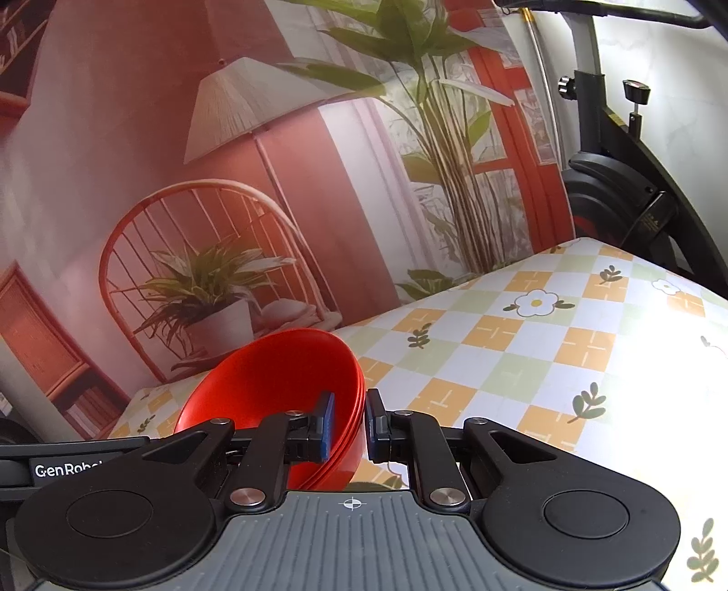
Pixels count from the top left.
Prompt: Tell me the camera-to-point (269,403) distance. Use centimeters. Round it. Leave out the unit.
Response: 20

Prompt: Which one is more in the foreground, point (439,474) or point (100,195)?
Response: point (439,474)

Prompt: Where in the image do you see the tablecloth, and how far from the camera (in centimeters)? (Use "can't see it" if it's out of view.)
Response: (546,346), 31 cm

